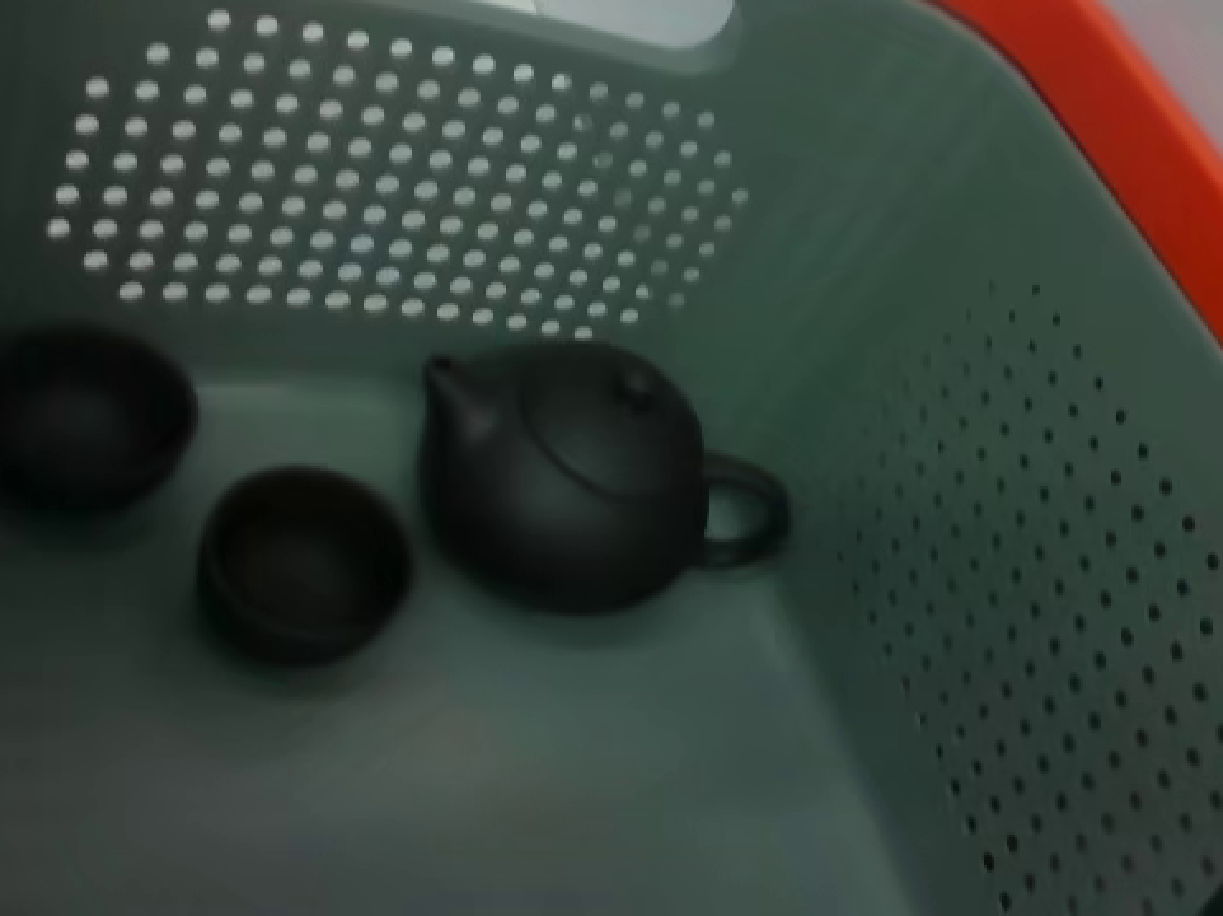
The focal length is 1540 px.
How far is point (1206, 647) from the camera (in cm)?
33.8
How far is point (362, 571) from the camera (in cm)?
38.2
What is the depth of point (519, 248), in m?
0.410
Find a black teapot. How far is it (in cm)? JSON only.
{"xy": [568, 471], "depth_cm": 39.7}
